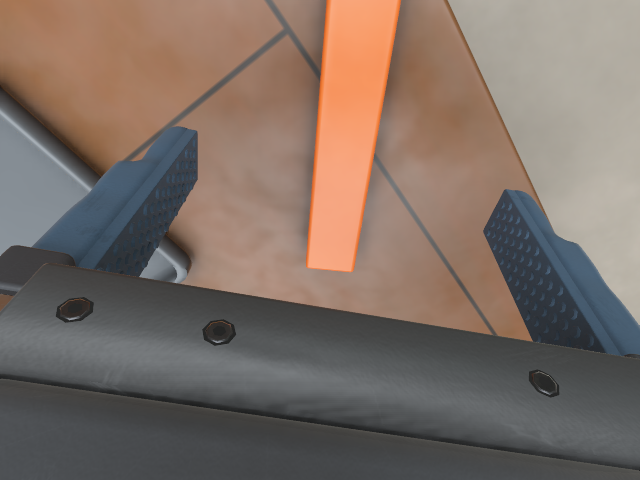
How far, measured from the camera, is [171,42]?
16.5 cm

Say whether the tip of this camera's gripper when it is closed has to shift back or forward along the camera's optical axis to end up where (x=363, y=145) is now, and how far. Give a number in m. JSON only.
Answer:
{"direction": "forward", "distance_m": 0.022}

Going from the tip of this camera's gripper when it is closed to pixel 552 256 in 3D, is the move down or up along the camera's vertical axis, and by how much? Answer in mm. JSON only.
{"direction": "down", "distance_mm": 26}

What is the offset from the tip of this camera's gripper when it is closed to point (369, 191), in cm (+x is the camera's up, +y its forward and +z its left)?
(0.3, 5.0, -1.4)

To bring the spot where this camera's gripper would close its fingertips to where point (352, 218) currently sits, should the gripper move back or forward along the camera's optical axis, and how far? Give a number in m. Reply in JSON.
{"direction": "forward", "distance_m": 0.045}

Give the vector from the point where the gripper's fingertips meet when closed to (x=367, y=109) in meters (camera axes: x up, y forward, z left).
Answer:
(0.032, 0.013, -0.008)

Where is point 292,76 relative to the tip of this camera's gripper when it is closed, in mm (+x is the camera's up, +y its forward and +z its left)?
(47, 19, 22)

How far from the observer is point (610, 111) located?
101.3 centimetres

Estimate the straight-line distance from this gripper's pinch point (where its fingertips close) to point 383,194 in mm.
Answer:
55

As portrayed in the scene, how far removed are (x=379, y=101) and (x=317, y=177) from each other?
0.04 m

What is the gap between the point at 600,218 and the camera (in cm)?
119.7

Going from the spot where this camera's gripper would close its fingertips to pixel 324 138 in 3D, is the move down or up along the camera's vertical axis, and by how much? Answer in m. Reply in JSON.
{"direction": "up", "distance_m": 0.022}

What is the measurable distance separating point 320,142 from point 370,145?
2.1 cm

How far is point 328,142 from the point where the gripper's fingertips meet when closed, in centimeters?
3.1

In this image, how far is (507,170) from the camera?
0.626 ft

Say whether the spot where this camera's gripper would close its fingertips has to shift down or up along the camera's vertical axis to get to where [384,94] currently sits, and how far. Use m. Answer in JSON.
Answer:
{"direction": "up", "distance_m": 0.037}

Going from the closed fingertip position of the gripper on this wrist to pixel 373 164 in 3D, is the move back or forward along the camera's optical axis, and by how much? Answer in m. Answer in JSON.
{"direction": "forward", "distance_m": 0.042}

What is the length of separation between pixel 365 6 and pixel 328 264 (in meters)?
0.12

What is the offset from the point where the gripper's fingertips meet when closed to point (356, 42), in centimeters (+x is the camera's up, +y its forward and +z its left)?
(5.1, -0.1, -0.3)

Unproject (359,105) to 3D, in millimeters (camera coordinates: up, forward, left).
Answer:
(54, 163, -16)
